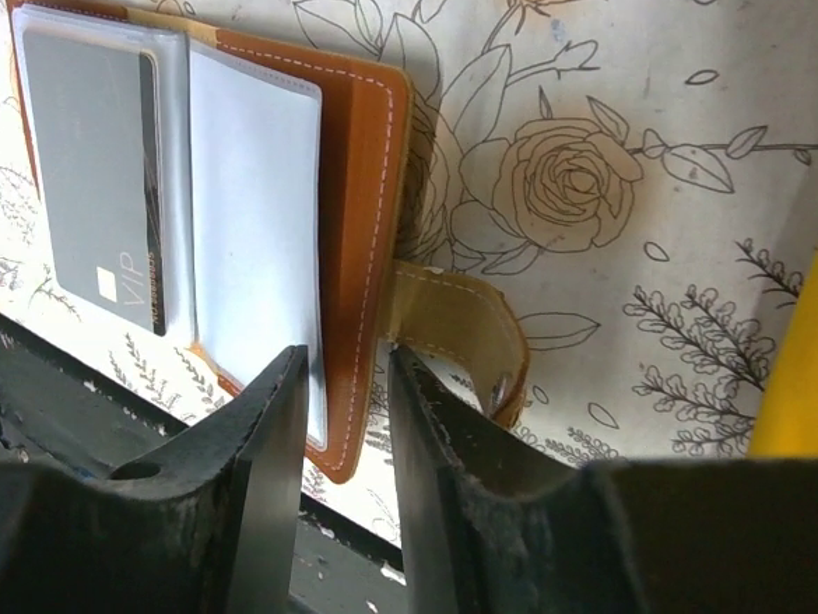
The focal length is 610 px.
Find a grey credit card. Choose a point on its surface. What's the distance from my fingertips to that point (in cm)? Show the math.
Where the fingertips would meet: at (347, 359), depth ≈ 14.9 cm
Grey credit card: at (91, 81), depth ≈ 16.9 cm
Ahead = object depth - fingertip depth = 16.9 - 14.9 = 2.0 cm
Right of the fingertips ≈ -7.2 cm
Down from the fingertips ≈ -7.6 cm
Straight-line distance = √(ahead² + right² + down²) = √(2.0² + (-7.2)² + (-7.6)²) = 10.7 cm
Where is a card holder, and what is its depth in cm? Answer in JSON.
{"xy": [434, 309], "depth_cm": 13.7}
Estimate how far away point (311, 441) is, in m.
0.165
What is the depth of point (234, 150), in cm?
15.1
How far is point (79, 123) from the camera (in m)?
0.179
